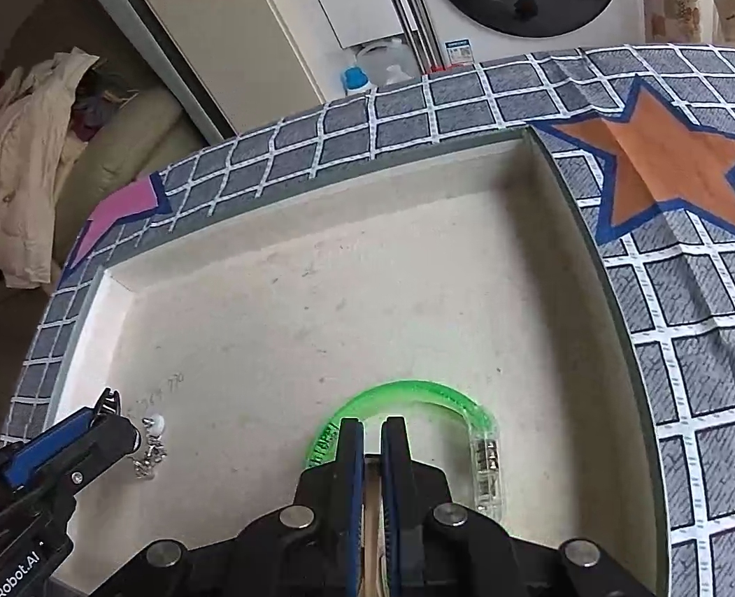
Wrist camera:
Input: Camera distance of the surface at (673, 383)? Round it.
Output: Close to 5 inches.
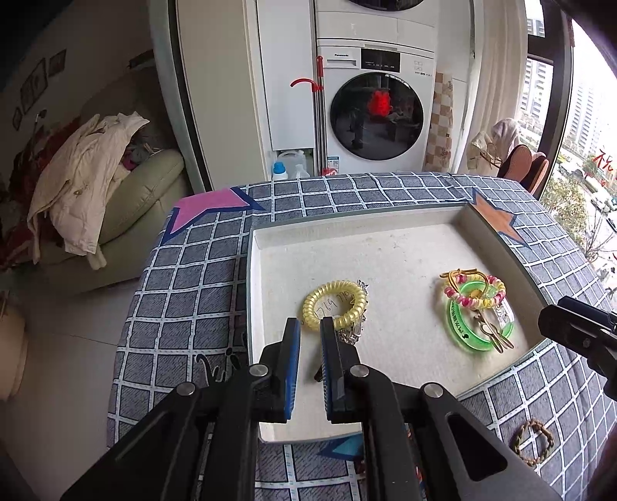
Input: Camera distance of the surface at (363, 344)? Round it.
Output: Close to 7 inches.
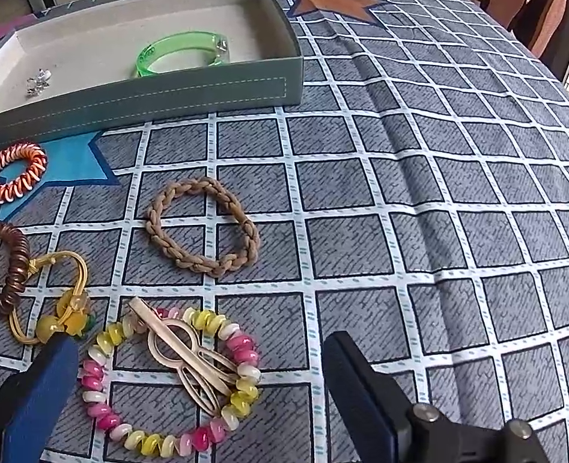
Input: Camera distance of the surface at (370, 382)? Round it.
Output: Close to 3 inches.
